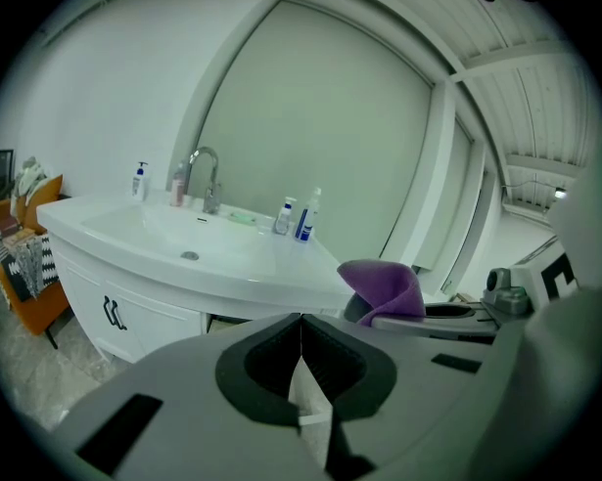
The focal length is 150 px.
1. What's the range from the camera to the cloth at <386, 286>?
12.2 centimeters
2. is the spot at <179, 223> further away than 90 centimeters from cam
Return a boolean.
false
3. What depth does the camera see the spot at <410, 308> at?
10.2 centimeters
4. The cloth at <386, 286> to the spot at <410, 308>, how far?
2.9 centimeters
